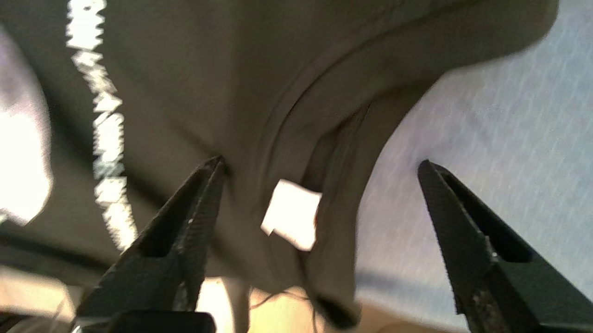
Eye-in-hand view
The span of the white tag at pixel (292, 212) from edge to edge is 2 cm.
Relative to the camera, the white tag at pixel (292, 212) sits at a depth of 13 cm.
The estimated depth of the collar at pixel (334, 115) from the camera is 10 cm.
